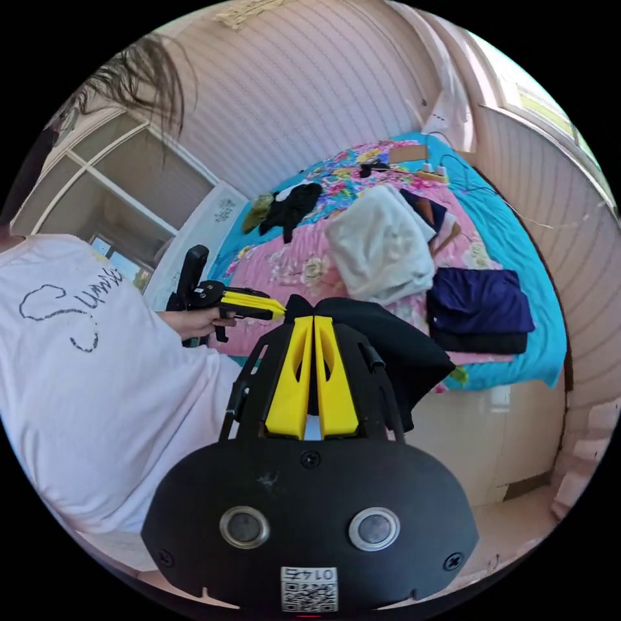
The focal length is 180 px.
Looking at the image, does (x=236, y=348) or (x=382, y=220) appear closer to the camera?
(x=382, y=220)

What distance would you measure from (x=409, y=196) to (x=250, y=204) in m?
1.840

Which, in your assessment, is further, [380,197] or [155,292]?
[155,292]

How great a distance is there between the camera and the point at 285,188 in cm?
145.9

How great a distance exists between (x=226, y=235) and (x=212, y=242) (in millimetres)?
175

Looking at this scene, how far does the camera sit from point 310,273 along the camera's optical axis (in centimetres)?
78.9

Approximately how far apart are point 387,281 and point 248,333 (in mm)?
673

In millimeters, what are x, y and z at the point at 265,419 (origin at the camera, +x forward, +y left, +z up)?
(61, 17, -38)

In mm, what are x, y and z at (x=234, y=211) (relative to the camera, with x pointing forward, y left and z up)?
(1677, 835, 1140)

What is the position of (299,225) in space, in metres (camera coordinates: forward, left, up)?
(0.993, 0.069, 0.541)

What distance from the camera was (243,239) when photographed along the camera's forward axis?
4.546ft

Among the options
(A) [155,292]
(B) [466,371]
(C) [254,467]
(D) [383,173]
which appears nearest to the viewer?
(C) [254,467]

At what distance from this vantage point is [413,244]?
0.361 meters

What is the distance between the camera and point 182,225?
4.374 feet

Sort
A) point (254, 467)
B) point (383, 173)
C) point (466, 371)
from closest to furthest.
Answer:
point (254, 467) → point (466, 371) → point (383, 173)

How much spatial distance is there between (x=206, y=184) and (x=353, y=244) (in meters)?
2.128

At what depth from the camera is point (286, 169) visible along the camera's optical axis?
150.3cm

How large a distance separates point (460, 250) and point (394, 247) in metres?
0.296

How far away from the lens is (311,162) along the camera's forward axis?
4.672 ft

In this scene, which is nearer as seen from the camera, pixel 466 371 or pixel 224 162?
pixel 466 371

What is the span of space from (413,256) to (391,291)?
0.102 meters

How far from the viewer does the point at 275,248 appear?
1027 millimetres

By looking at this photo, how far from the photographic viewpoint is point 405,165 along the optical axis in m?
0.770
